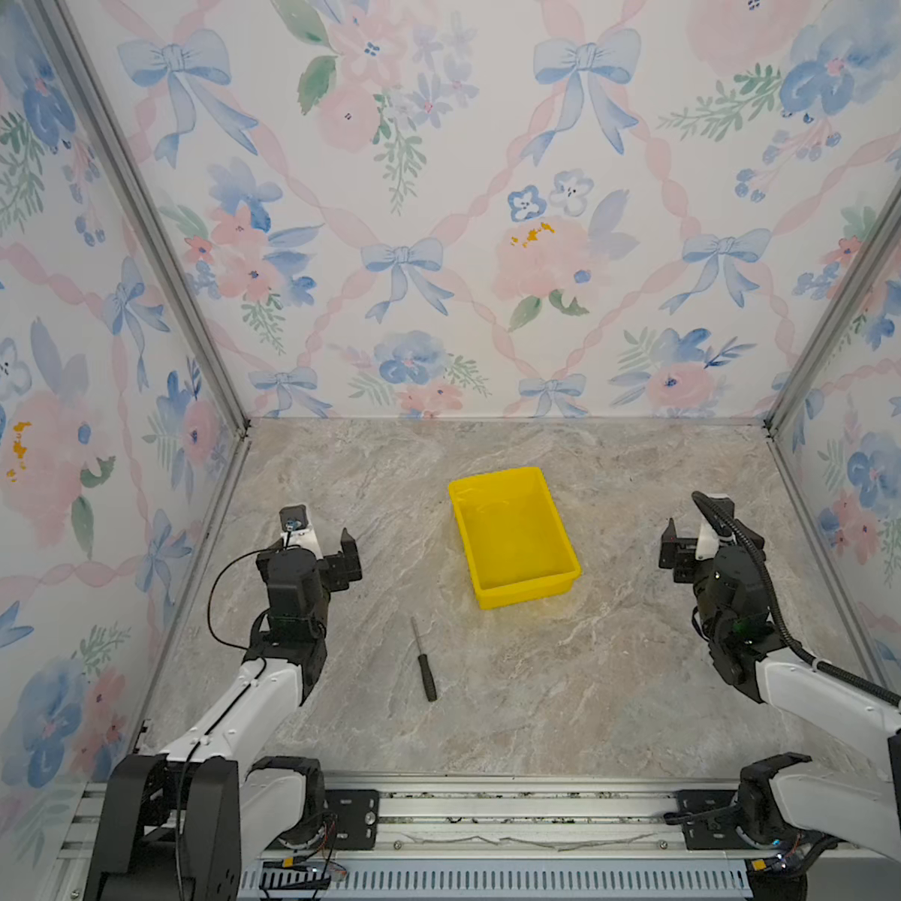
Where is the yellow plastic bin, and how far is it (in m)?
(525, 554), 1.001 m
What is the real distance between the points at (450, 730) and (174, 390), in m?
0.76
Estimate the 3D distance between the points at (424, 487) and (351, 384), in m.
0.28
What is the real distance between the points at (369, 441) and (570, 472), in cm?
42.7
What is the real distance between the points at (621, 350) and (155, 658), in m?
1.02
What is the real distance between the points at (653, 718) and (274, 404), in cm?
96.5
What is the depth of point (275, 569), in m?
0.66
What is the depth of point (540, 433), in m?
1.21
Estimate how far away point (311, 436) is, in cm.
120.2
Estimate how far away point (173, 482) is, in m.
1.01
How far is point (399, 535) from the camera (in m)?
1.05
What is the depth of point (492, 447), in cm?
118.3
